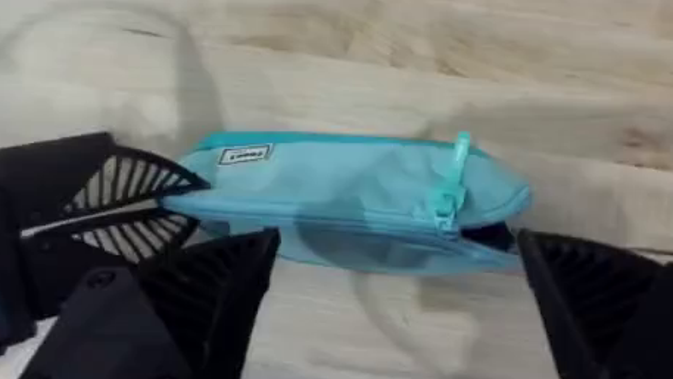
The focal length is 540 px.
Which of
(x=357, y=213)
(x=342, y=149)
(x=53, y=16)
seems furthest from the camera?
(x=53, y=16)

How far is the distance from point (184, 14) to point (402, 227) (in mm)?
235

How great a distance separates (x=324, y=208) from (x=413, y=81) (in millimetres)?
130

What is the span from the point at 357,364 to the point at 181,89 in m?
0.243

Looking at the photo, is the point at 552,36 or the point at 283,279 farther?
the point at 283,279

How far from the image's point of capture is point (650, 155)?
362mm

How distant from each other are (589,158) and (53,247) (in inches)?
13.10

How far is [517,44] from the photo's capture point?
37.3 centimetres

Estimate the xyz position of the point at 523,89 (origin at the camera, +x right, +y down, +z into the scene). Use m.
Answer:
(0.133, -0.072, 0.373)

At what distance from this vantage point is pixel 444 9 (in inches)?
14.95

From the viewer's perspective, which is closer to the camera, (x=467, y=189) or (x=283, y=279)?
(x=467, y=189)

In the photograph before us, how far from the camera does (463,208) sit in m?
0.306

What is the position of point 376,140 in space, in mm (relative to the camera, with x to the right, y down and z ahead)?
(27, -33, 366)

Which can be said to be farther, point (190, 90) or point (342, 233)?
point (190, 90)

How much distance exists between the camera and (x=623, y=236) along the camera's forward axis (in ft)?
1.206

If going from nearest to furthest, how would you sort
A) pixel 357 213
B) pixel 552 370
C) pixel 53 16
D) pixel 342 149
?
1. pixel 357 213
2. pixel 342 149
3. pixel 552 370
4. pixel 53 16

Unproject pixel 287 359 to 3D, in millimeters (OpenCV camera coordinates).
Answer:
(-36, 128, 411)

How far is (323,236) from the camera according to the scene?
0.321 metres

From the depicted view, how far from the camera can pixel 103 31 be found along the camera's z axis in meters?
0.420

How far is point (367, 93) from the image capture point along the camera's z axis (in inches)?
15.40

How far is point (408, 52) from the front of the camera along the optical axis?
38.5cm

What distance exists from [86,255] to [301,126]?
0.569ft

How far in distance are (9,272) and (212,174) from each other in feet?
0.386
